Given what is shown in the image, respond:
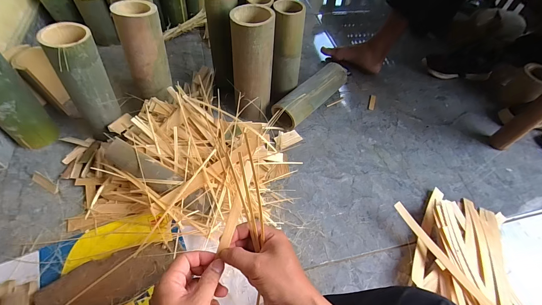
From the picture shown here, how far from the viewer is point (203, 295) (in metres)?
0.308

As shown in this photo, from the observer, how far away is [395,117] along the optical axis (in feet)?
2.765

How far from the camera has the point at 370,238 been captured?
1.977 feet

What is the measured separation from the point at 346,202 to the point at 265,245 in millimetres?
357

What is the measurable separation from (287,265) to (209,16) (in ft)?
2.012

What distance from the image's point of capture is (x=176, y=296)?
0.983ft

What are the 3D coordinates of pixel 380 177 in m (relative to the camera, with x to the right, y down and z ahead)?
(0.289, 0.066, 0.707)

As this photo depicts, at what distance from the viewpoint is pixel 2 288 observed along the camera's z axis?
1.562 ft

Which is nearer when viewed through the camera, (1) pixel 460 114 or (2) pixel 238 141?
(2) pixel 238 141

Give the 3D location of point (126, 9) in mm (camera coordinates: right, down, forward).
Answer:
(-313, -309, 578)

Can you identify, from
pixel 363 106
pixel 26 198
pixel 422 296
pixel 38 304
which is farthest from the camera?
pixel 363 106

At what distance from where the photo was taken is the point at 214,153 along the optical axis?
59.5cm

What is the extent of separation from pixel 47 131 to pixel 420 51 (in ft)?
3.970

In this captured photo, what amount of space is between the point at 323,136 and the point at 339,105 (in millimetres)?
144

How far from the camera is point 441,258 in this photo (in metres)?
0.559

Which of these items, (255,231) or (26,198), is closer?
(255,231)

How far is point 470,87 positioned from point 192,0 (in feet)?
3.431

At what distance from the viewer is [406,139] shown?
31.23 inches

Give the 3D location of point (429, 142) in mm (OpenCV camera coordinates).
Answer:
(469, -30, 794)

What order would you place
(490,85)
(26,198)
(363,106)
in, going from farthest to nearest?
1. (490,85)
2. (363,106)
3. (26,198)

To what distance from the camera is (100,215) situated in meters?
0.568

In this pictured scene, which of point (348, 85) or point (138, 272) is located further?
point (348, 85)

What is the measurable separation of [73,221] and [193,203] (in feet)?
0.841
